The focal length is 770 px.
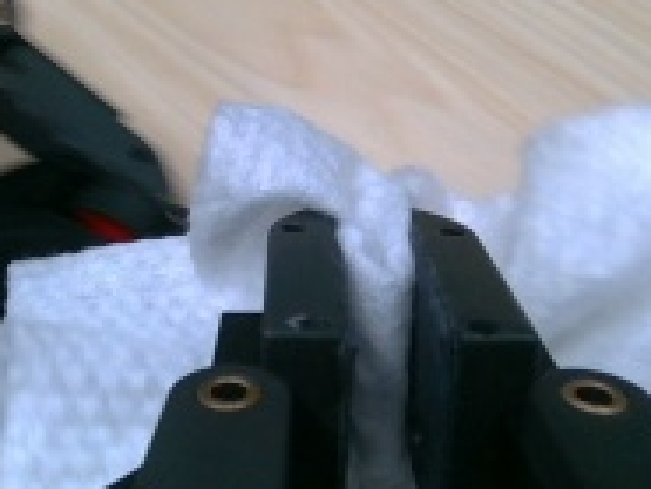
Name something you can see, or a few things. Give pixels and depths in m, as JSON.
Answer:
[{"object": "white wipe", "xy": [599, 230], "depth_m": 0.101}]

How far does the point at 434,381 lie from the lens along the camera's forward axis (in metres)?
0.080

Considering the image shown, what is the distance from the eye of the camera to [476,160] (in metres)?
0.185

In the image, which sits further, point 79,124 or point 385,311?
point 79,124

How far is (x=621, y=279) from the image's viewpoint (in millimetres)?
101

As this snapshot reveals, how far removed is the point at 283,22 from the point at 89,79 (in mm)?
58

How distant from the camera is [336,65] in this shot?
0.208 meters

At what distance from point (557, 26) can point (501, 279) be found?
0.153 metres

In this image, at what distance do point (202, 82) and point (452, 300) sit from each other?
14.4cm

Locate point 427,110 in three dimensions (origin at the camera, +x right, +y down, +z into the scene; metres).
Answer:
(0.026, -0.034, 0.196)

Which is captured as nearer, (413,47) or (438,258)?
(438,258)

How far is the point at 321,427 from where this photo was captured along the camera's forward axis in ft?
0.244

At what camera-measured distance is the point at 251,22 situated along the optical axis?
0.723 feet

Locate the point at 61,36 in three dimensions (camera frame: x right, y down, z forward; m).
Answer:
(-0.078, -0.062, 0.220)

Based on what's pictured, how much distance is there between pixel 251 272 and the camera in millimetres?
97

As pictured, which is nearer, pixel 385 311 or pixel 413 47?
pixel 385 311

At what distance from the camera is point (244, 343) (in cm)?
8.1
